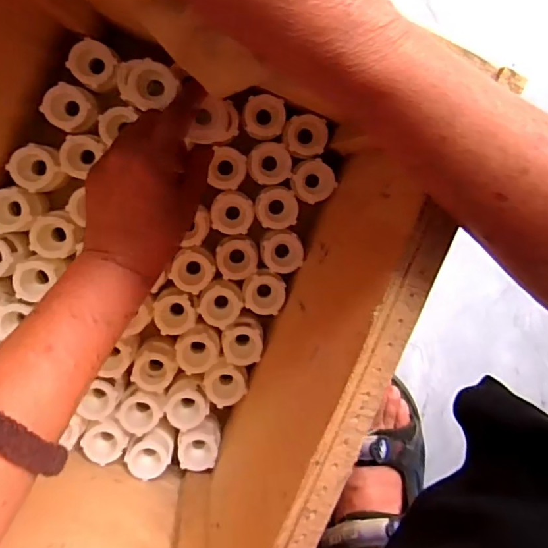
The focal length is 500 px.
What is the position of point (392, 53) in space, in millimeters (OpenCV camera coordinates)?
(44, -82, 177)

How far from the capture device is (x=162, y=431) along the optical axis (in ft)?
1.610

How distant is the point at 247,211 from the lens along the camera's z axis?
0.442 metres

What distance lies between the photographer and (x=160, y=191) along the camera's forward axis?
33.5 cm

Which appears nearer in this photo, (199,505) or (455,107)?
(455,107)

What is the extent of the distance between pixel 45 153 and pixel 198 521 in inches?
12.86

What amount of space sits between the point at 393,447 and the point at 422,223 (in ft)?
1.043

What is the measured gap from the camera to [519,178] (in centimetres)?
18.8

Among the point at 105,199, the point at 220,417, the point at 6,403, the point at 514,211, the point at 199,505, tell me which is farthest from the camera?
the point at 220,417

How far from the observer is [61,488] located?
0.431 meters

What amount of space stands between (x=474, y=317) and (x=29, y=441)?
446mm

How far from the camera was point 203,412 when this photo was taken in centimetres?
47.2

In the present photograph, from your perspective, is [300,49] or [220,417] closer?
[300,49]

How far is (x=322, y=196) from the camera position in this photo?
44.3 cm

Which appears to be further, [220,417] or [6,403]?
[220,417]

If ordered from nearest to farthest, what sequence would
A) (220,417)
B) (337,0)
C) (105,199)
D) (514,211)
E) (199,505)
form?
(337,0), (514,211), (105,199), (199,505), (220,417)

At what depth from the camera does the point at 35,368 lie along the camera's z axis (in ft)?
0.919

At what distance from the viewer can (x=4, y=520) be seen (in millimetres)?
257

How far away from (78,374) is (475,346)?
1.371ft

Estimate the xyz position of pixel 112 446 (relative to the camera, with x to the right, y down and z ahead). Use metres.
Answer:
(-0.147, 0.156, 0.483)

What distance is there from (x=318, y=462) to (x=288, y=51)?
19.5 centimetres

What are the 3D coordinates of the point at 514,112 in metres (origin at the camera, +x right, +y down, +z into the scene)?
(0.094, -0.063, 0.187)

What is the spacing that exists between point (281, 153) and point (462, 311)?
267 mm
